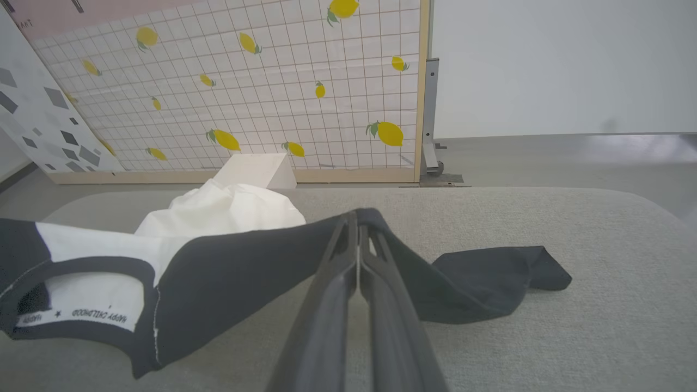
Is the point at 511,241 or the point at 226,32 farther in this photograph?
the point at 226,32

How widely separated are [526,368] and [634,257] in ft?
0.623

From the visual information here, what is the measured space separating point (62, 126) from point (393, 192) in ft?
4.470

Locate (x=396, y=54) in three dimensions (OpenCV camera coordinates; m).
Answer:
(0.125, -0.354, 0.666)

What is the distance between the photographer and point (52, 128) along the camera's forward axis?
101.5 cm

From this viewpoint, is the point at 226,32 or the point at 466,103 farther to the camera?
the point at 466,103

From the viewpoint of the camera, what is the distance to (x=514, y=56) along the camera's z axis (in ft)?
2.511

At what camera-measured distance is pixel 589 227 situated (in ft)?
1.011

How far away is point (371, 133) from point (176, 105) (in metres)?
0.649

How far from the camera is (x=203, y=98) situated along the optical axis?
2.748 feet

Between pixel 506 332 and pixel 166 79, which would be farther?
pixel 166 79

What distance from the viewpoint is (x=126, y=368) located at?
24.3cm

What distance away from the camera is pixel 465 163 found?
3.172 ft

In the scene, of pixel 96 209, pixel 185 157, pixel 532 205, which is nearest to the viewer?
pixel 532 205

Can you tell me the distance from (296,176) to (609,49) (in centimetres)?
102.5

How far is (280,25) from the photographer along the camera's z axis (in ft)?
2.192

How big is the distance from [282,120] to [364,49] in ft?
1.079

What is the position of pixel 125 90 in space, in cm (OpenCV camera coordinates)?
(-73.2, -34.9, 86.0)

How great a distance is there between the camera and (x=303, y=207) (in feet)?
1.268

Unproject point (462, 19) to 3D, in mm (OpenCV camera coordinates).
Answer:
(319, -487, 727)

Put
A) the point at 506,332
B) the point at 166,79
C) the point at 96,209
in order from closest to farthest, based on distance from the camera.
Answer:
the point at 506,332, the point at 96,209, the point at 166,79

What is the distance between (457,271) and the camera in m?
0.270

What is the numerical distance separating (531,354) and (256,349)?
9.38 inches
